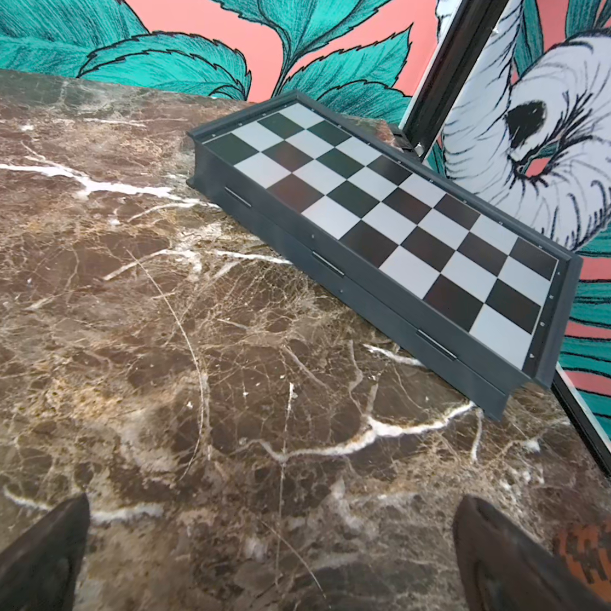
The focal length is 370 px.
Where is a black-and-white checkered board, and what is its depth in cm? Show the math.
Location: (477, 272)
Edge pixels: (260, 117), (540, 315)
Apparent size = √((540 − 260)² + (315 − 117)²) = 343 px
Physical size ≈ 22.3 cm
Distance from the camera = focal length × physical size / apparent size = 370 × 22.3 / 343 = 24.1 cm
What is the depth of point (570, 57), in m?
0.293
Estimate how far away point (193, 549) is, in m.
0.143
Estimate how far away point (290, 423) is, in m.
0.181
